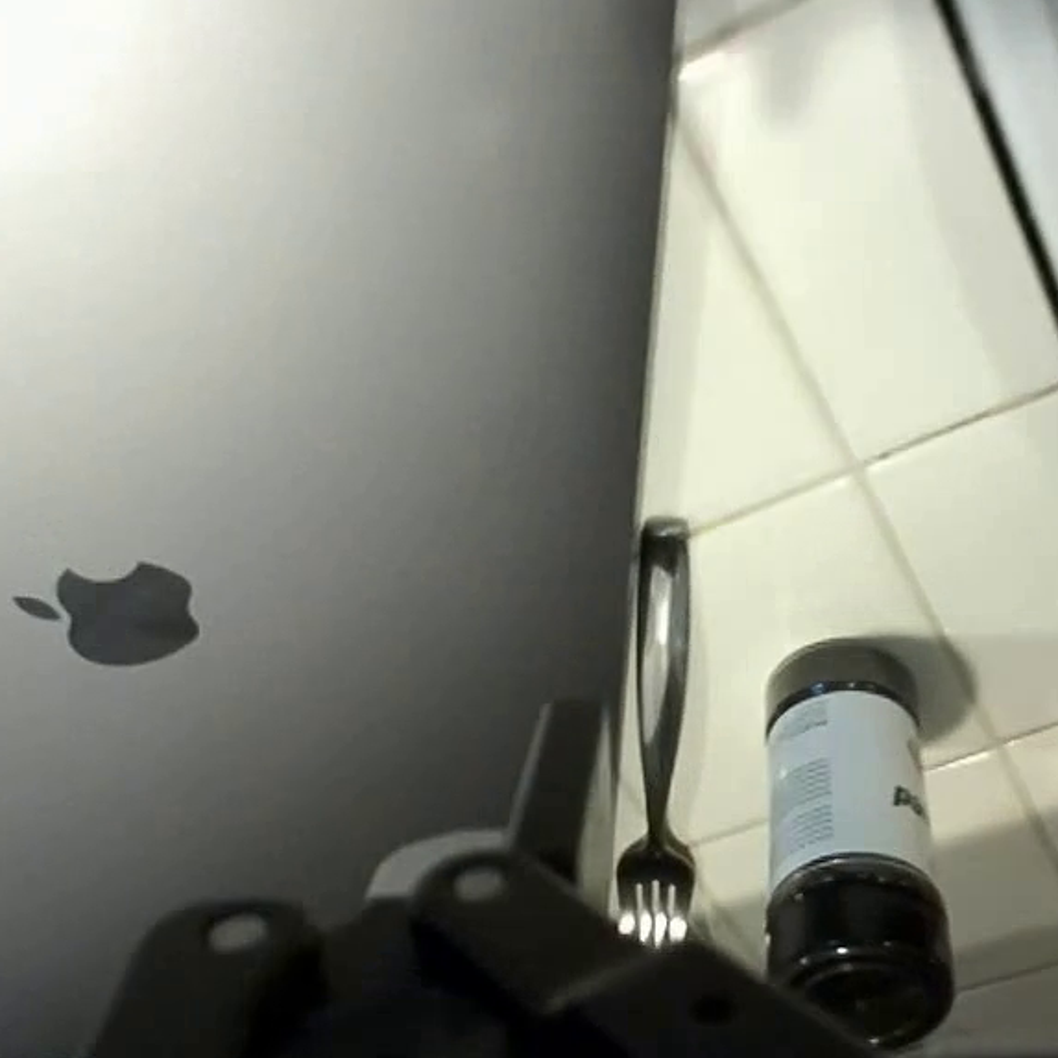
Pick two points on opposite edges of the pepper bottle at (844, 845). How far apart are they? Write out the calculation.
Real size ≈ 4.2 cm
Opposite edges: (769, 848), (931, 842)
Apparent size = √((931 − 769)² + (848 − 842)²) = 162 px
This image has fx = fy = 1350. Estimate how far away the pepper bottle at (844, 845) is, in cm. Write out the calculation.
Depth = focal length × real size / apparent size = 1350 × 4.2 / 162 = 35.0 cm
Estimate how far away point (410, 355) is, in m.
0.300
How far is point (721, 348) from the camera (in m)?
0.333
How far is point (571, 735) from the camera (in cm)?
14.5
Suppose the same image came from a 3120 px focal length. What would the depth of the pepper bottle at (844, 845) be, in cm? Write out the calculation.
Depth = focal length × real size / apparent size = 3120 × 4.2 / 162 = 80.9 cm
